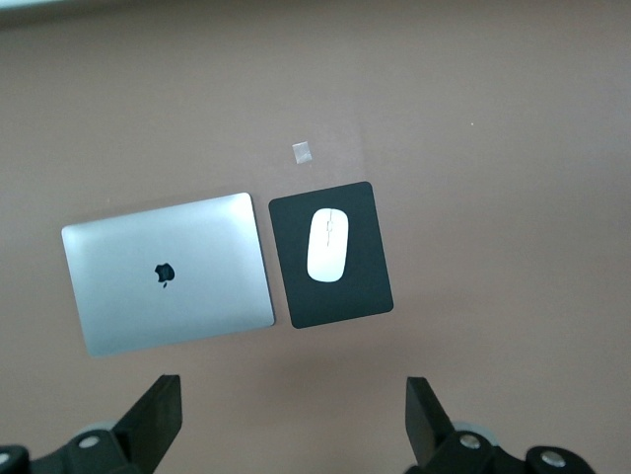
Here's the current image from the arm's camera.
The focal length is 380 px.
Aligning the fingers with the white mouse, as seen in the wrist camera, takes a vertical move of 5.3 centimeters up.
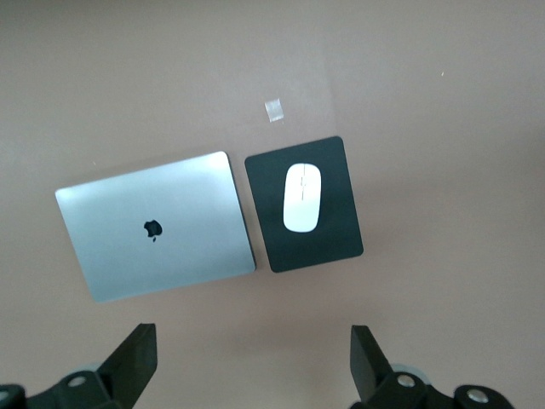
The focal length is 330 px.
Aligning the fingers with the white mouse, as seen in the wrist camera, takes a vertical move of 7.7 centimeters up.
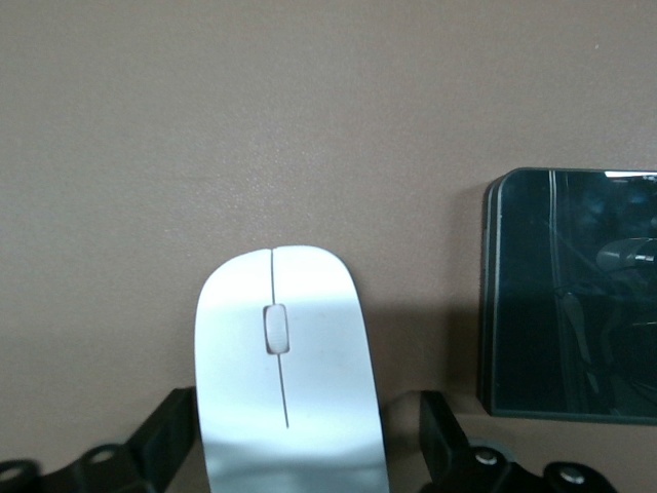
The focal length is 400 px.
Aligning the fingers with the white mouse, as seen in the wrist camera, takes a vertical move of 2.0 centimeters up.
